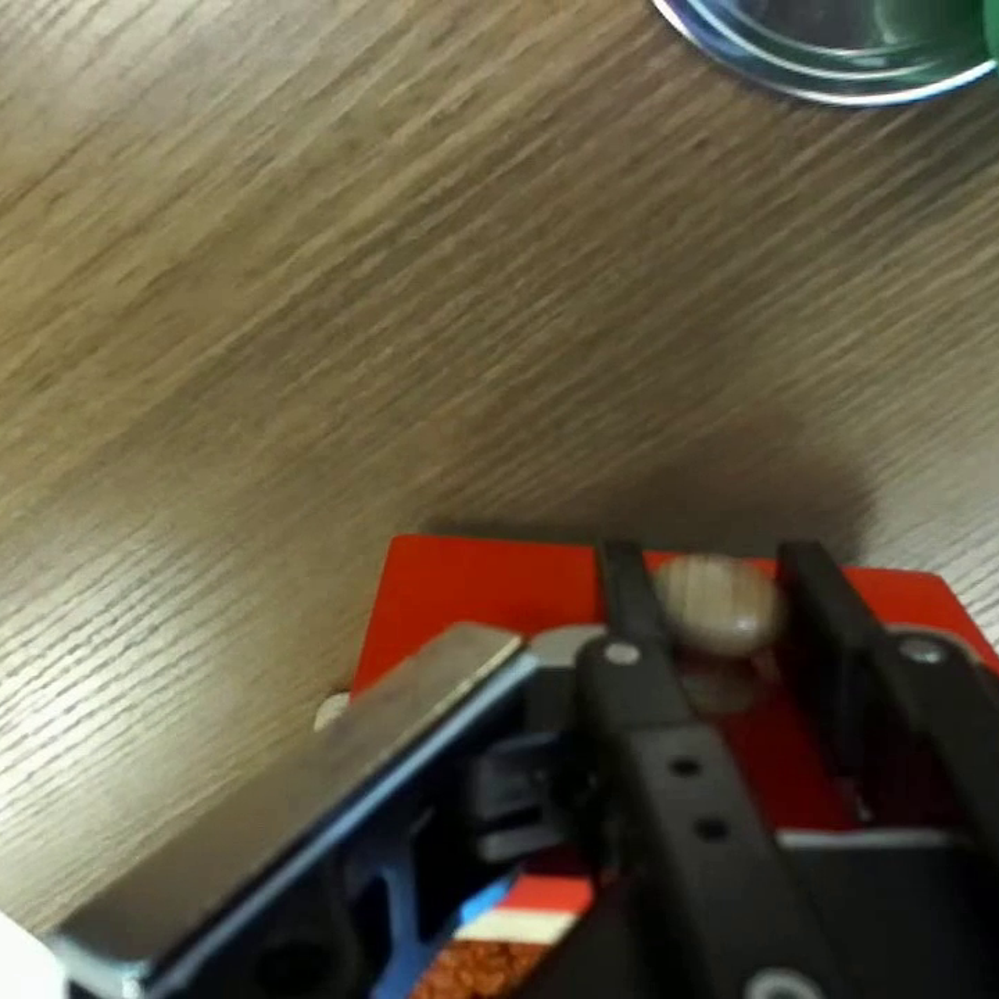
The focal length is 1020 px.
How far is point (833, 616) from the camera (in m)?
0.14
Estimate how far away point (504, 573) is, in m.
0.20
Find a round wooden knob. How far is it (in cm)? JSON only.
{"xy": [716, 594], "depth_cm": 16.3}
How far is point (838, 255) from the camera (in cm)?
19.6
